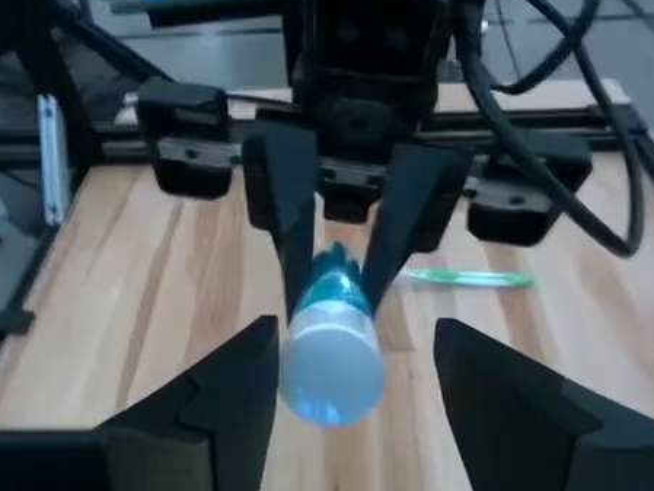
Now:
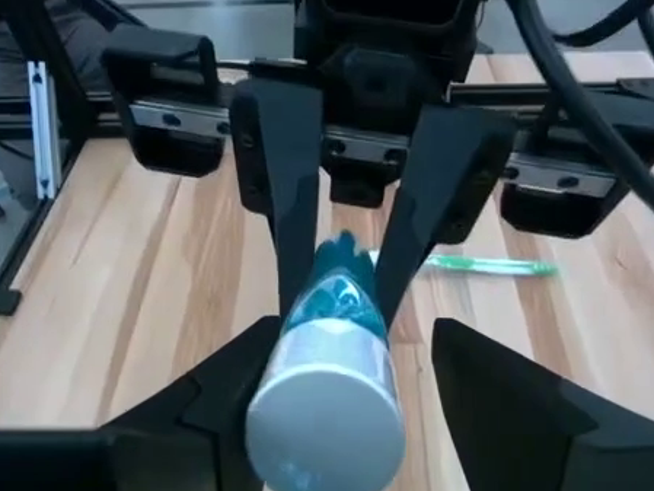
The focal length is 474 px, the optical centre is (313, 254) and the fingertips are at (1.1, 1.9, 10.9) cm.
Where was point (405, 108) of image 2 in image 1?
[382, 143]
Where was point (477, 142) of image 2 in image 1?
[439, 170]
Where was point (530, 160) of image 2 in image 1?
[484, 183]
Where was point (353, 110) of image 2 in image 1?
[340, 144]
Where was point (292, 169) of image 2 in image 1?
[293, 194]
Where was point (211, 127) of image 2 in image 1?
[225, 159]
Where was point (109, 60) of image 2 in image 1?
[142, 108]
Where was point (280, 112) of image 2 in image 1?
[283, 149]
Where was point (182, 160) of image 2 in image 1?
[198, 187]
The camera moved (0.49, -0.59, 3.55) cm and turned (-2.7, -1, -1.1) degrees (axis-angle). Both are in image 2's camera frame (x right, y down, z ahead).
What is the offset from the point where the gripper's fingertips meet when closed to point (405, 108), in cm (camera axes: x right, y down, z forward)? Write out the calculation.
Same point in image 1: (382, 143)
Lens distortion: small
With the camera's turn undone = (382, 143) rotated by (2.7, 1, 1.1) degrees = (394, 120)
Shift in y = 120 - 108 = 12 px
Pixels from centre = 120 - 254 = -134 px
Depth = (focal length × move down - pixels from centre × move ahead) / shift = (474 × (-0.59) - (-134) × 3.55) / 12 = (-279.66 - (-475.7)) / 12 = 196.04 / 12 = 16.3 cm
Right of the camera = (x - centre x) × depth / focal length = (405 - 313) × 16.3 / 474 = 3.2 cm
Down from the camera = (y - centre y) × depth / focal length = (108 - 254) × 16.3 / 474 = -5.0 cm
From the fingertips = (right, down, depth) - fingertips = (3.2, -5.0, 16.3) - (1.1, 1.9, 10.9) = (2.1, -6.9, 5.4) cm
Between the fingers? no
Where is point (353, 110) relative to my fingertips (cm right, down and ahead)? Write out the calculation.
Same point in image 1: (340, 144)
Lens distortion: small, but there's too little parallax to triangulate reliably
Estimated depth ≈ 16.2 cm
Right of the camera = (x - centre x) × depth / focal length = (353 - 313) × 16.2 / 474 = 1.4 cm
Down from the camera = (y - centre y) × depth / focal length = (110 - 254) × 16.2 / 474 = -4.9 cm
From the fingertips = (right, down, depth) - fingertips = (1.4, -4.9, 16.2) - (1.1, 1.9, 10.9) = (0.3, -6.8, 5.3) cm
Between the fingers? no
